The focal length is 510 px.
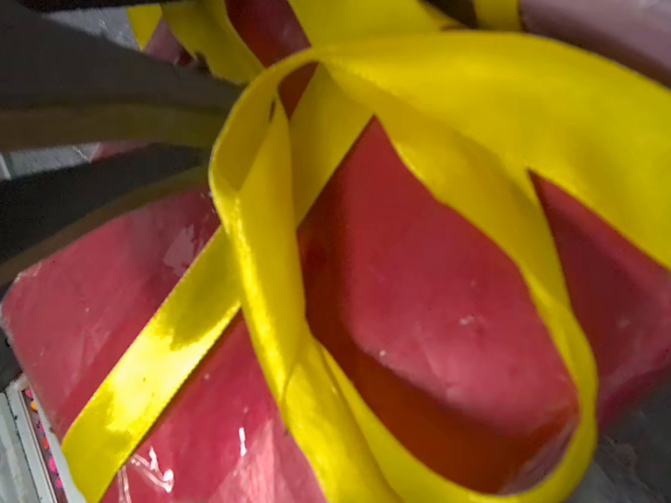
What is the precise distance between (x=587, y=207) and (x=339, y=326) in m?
0.047

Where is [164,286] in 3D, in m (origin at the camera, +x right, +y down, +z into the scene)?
(-0.041, 0.008, 0.120)

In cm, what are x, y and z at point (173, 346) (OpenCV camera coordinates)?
(-3.6, 2.0, 10.9)

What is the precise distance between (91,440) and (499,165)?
0.106 metres

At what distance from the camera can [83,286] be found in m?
0.132

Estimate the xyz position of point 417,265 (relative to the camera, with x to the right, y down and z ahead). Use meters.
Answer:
(0.015, 0.003, 0.094)

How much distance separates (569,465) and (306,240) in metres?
0.060

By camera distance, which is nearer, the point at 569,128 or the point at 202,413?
the point at 569,128

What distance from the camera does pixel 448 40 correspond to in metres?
0.089

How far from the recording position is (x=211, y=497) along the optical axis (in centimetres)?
10.1

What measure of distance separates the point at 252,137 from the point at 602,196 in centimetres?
6.0

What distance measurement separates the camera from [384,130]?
102 millimetres

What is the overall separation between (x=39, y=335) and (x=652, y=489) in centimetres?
16.8

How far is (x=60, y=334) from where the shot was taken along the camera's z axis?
0.131 m

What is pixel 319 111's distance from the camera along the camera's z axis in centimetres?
10.5

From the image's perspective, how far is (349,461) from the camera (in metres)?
0.084

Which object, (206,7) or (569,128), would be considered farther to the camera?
(206,7)

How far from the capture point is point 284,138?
101 mm

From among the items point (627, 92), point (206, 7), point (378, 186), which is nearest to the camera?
point (627, 92)

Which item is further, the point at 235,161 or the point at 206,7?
the point at 206,7

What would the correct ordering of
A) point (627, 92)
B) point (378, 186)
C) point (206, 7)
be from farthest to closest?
point (206, 7) > point (378, 186) > point (627, 92)

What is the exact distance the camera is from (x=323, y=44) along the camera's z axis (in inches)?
4.20
